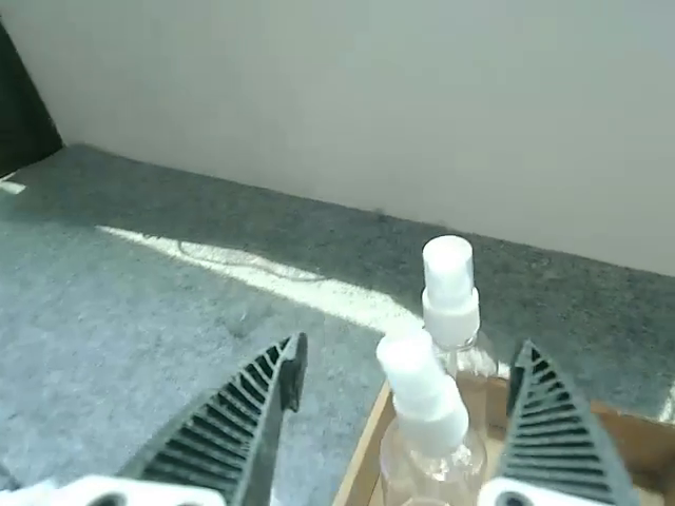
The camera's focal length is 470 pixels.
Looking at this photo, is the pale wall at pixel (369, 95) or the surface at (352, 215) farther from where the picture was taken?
the surface at (352, 215)

